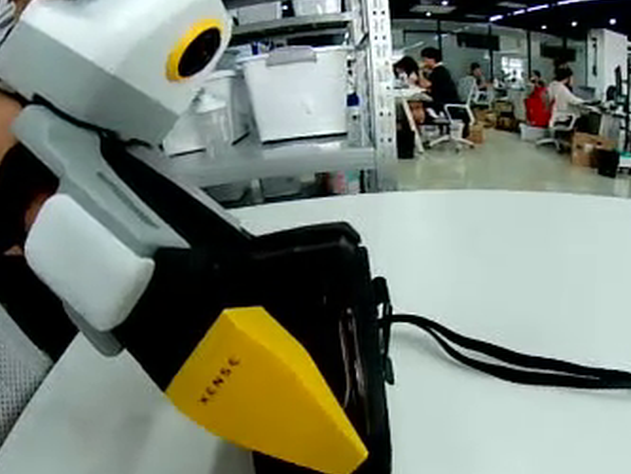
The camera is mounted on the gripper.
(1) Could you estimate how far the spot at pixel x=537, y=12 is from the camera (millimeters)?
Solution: 4705 millimeters
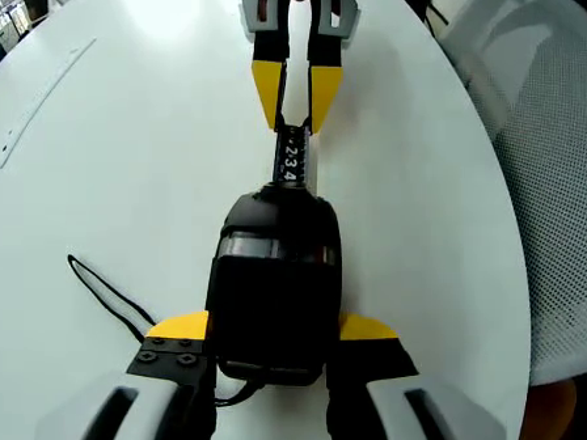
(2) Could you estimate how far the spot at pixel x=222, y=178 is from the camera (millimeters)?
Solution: 200 millimeters
